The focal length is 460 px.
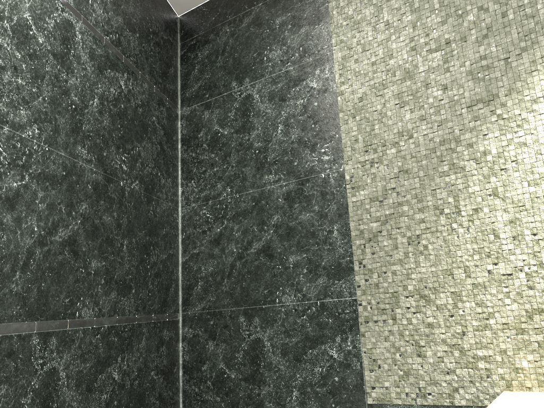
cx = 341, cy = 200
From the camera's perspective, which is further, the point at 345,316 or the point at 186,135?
the point at 186,135

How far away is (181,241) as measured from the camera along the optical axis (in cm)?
246

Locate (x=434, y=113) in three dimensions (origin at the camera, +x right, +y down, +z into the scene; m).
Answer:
(0.37, -0.34, 1.83)

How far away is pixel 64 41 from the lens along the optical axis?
5.38 ft

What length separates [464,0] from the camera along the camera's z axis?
1832 millimetres

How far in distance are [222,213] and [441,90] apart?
1225 mm

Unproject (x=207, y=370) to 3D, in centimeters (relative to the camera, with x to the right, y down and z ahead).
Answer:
(-65, 82, 224)

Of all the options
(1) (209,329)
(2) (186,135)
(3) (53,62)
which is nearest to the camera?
(3) (53,62)

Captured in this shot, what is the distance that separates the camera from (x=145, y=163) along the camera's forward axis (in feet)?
7.09

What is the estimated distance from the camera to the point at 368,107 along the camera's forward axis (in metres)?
1.99

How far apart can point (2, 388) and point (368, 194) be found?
52.5 inches

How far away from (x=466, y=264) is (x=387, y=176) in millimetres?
475

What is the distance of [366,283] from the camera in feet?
6.13

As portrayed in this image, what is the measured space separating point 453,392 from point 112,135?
1.65 m

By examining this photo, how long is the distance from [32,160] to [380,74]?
131cm

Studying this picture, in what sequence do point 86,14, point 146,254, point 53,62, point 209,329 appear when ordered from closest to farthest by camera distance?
point 53,62
point 86,14
point 146,254
point 209,329

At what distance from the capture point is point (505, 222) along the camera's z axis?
1628mm

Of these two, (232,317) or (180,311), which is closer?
(232,317)

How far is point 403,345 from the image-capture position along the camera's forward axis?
5.74ft

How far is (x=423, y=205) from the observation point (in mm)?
1792

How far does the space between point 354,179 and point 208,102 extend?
104cm

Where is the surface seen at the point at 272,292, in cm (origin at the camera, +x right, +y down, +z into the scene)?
(-31, 42, 210)
